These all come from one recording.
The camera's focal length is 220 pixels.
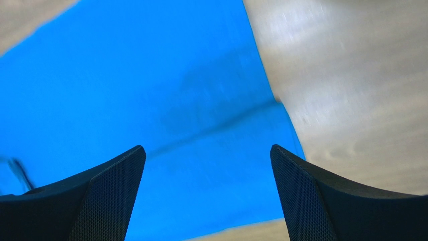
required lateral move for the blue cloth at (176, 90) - left
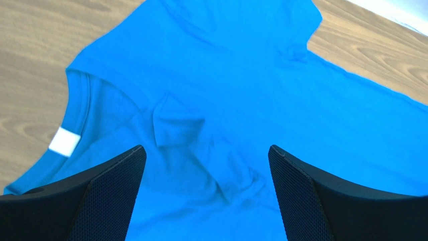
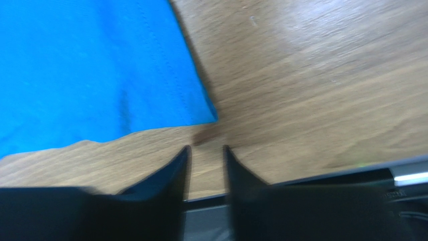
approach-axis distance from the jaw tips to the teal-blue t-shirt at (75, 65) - 3 cm
